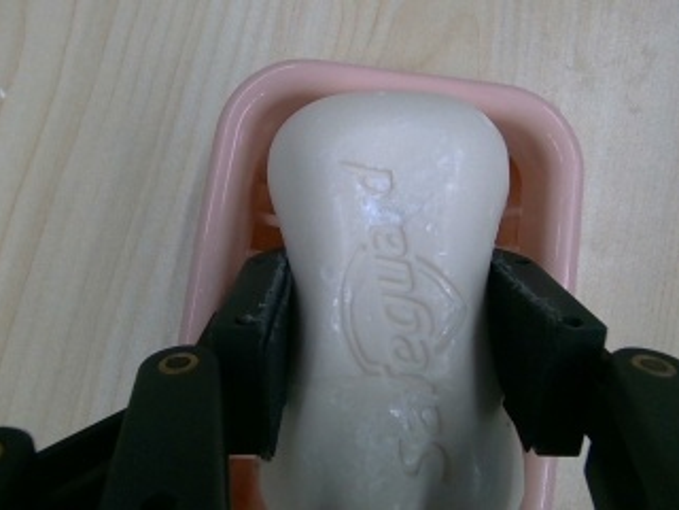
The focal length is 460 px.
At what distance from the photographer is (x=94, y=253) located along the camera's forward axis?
13.6 cm

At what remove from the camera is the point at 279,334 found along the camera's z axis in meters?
0.077

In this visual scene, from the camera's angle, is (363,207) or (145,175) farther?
(145,175)

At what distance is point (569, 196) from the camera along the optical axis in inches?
4.00

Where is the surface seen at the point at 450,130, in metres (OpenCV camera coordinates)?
(0.020, -0.022, 0.081)

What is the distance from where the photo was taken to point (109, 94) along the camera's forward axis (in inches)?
5.51

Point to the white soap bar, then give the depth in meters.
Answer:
(395, 264), 0.076 meters

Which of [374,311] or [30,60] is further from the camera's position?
[30,60]

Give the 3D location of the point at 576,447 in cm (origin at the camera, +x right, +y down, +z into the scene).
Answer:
(3.8, 3.1, 7.2)

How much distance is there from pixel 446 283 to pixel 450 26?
0.323 feet

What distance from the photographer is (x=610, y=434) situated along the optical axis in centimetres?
6.2

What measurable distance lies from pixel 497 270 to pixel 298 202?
0.127 ft

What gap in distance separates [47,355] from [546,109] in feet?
0.489

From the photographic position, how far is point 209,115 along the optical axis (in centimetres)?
13.9

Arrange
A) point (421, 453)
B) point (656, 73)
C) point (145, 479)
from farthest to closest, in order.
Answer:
point (656, 73)
point (421, 453)
point (145, 479)

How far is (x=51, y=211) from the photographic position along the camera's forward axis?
13.8cm

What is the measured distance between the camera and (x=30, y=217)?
13.8 cm

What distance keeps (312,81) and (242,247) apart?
42 millimetres

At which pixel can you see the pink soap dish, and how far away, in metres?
[215,224], 0.105 metres
